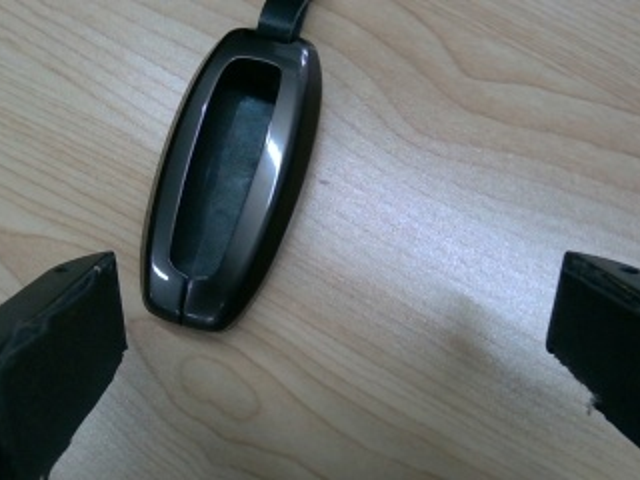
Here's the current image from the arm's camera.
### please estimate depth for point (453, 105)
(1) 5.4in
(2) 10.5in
1

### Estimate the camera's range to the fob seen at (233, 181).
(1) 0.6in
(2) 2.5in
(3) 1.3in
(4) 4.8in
4

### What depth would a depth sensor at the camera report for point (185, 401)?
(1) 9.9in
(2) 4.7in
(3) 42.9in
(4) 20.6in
2

